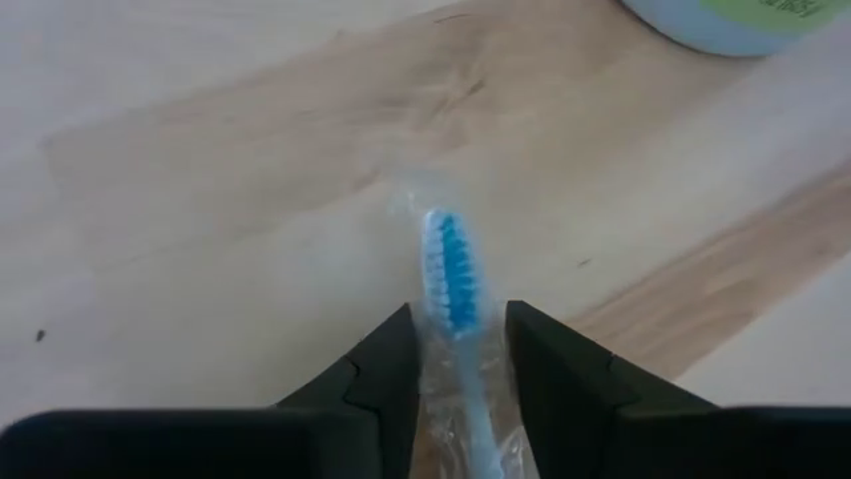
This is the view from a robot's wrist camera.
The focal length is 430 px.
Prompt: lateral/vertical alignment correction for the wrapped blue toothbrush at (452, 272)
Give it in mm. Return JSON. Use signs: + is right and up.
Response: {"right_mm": -4, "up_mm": 12}

